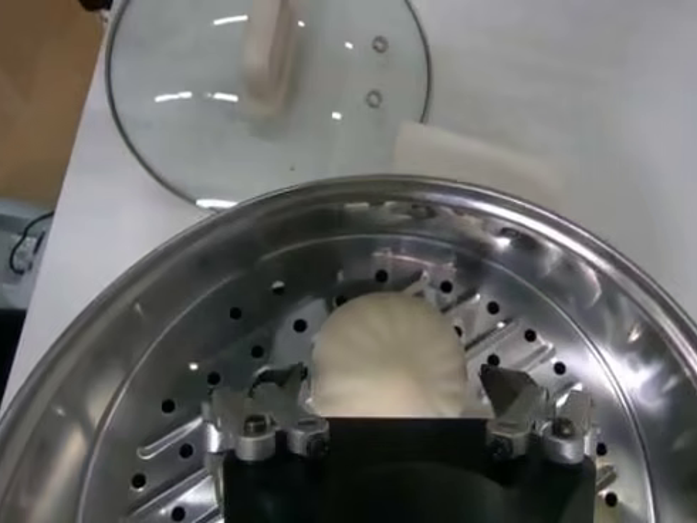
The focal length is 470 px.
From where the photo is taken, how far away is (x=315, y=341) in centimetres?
22.4

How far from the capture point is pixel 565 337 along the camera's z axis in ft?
0.77

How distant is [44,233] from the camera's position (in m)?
0.94

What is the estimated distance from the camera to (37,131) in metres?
1.18

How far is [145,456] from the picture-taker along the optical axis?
22.8 cm

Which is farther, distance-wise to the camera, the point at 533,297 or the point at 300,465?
the point at 533,297

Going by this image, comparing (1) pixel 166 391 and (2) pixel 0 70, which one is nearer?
(1) pixel 166 391

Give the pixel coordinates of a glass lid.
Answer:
[269, 93]

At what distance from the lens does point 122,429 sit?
8.86 inches

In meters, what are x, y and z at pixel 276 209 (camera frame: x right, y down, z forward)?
(-0.028, -0.020, 0.188)

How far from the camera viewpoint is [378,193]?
7.54 inches

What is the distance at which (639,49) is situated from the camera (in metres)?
0.47

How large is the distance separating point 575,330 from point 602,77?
0.35 meters

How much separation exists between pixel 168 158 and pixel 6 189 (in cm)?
98.2

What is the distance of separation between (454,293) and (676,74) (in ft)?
1.35

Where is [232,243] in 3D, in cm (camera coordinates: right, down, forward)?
(-4.7, -0.7, 19.5)

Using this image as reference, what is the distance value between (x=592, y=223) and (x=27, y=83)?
4.405ft
